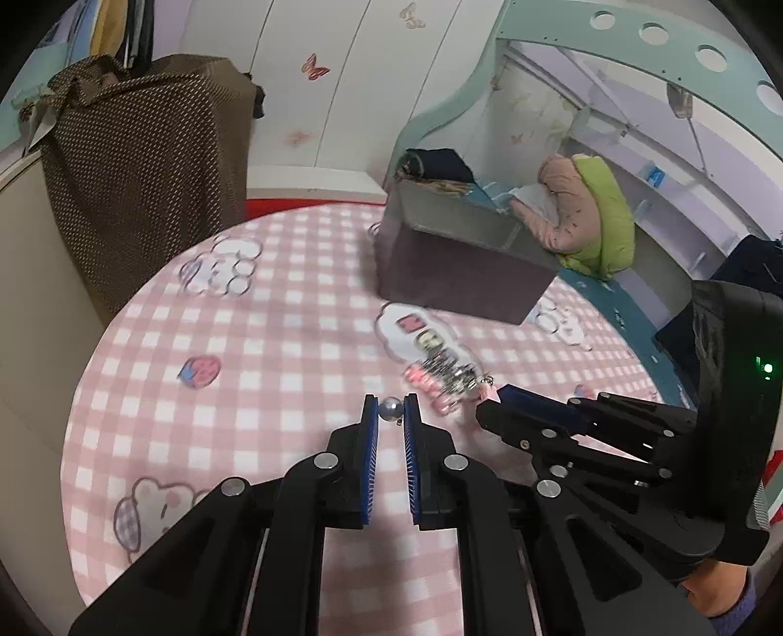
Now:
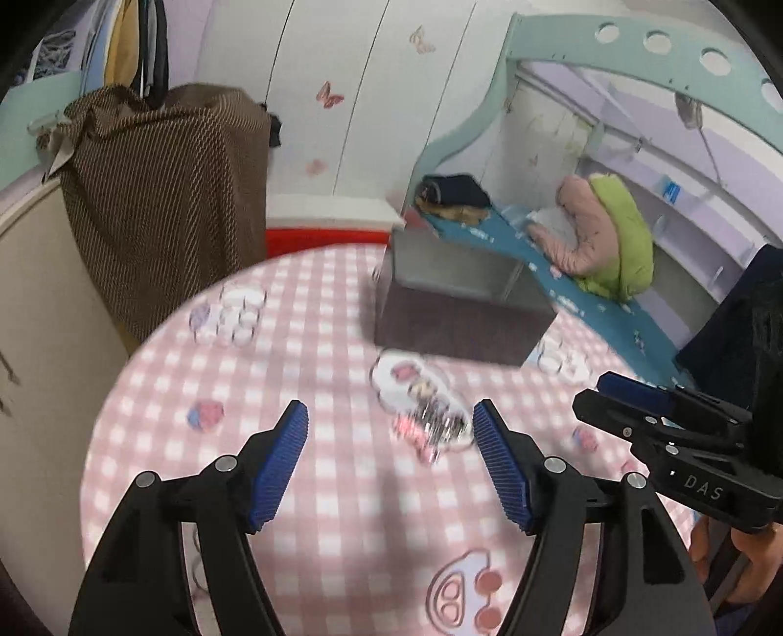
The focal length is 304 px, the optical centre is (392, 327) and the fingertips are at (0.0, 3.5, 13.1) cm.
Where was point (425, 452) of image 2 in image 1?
[440, 401]
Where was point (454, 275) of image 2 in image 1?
[461, 226]
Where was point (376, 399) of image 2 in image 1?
[383, 350]
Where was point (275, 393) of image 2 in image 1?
[276, 344]
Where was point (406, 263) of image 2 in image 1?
[414, 211]
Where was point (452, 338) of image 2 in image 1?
[458, 289]
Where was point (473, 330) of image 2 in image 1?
[478, 282]
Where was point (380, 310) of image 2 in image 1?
[384, 260]
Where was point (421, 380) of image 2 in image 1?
[427, 331]
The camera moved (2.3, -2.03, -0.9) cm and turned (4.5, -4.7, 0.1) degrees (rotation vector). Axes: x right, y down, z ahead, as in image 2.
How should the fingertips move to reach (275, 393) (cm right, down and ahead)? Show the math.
Same point in image 1: (276, 344)
Lens distortion: too large to triangulate
Depth by eye ≈ 19.4 cm
Right of the camera ≈ -8.1 cm
Down from the camera ≈ 4.5 cm
Offset = (right, down, depth) − fingertips = (-8.1, 4.5, 19.4) − (0.0, 3.5, 13.1) = (-8.1, 1.0, 6.3) cm
Between the fingers? no
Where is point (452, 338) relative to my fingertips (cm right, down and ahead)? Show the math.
Same point in image 1: (458, 289)
Lens distortion: small
With the camera's turn undone = (458, 289) rotated by (-4.5, 4.7, -0.1) degrees = (484, 312)
Parallax in x = 484 − 452 = 32 px
Pixels from centre = 484 − 392 = 92 px
Depth = (focal length × move right − pixels from centre × move ahead) ÷ parallax = (304 × 2.3 − 92 × (-0.9)) ÷ 32 = (699.2 − (-82.8)) ÷ 32 = 782 ÷ 32 = 24.4 cm
Right of the camera = (x − centre x) × depth ÷ focal length = (452 − 392) × 24.4 ÷ 304 = 4.8 cm
Down from the camera = (y − centre y) × depth ÷ focal length = (338 − 327) × 24.4 ÷ 304 = 0.9 cm
Offset = (right, down, depth) − fingertips = (4.8, 0.9, 24.4) − (0.0, 3.5, 13.1) = (4.8, -2.6, 11.3) cm
Between the fingers? no
